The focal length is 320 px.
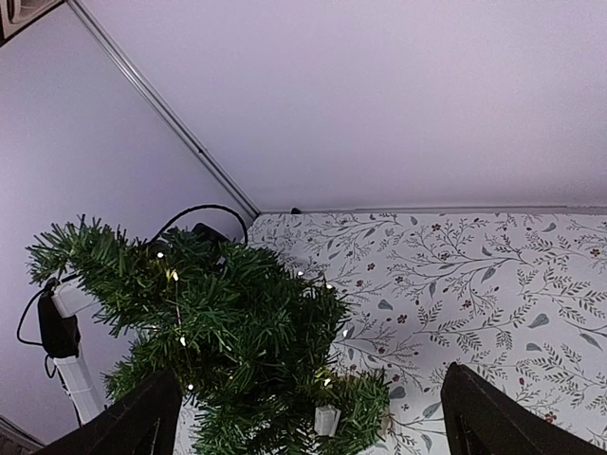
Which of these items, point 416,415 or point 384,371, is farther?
point 384,371

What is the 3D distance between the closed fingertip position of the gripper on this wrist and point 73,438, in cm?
7.0

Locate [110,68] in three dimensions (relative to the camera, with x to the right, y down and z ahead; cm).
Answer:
(-55.8, -45.1, 73.5)

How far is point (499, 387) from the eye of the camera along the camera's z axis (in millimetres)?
325

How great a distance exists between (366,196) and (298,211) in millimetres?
255

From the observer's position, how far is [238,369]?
0.197 meters

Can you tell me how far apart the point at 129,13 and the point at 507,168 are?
2.940 feet

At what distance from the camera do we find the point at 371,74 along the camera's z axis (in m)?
0.477

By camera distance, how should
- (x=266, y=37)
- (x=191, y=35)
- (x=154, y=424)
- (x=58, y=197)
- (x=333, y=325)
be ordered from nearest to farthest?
(x=154, y=424)
(x=333, y=325)
(x=266, y=37)
(x=191, y=35)
(x=58, y=197)

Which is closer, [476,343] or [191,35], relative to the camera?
[476,343]

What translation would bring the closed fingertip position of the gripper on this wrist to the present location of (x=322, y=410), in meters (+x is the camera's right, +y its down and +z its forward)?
(0.014, 0.110, 0.159)

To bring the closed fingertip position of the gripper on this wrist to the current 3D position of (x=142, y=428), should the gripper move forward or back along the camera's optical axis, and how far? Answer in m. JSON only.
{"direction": "back", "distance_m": 0.020}

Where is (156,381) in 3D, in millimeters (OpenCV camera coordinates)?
(-47, 48, 86)

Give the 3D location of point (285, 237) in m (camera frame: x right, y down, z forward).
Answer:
(-0.053, 0.030, 0.855)

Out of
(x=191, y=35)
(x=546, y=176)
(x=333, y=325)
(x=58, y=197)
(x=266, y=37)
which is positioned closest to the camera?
(x=333, y=325)

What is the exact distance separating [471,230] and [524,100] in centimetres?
24.8

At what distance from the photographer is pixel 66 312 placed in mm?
447

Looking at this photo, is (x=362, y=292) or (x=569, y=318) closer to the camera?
(x=569, y=318)

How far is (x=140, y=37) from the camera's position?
65.7 centimetres

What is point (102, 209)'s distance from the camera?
0.758 m

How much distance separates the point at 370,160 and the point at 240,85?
1.055ft

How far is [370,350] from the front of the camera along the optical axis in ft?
1.583

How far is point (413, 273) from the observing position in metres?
0.538

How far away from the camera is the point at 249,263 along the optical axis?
24.1 centimetres

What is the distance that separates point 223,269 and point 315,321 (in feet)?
0.268

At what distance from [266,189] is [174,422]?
2.830ft

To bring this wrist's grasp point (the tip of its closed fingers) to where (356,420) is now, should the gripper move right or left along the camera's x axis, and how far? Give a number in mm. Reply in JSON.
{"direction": "right", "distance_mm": 40}
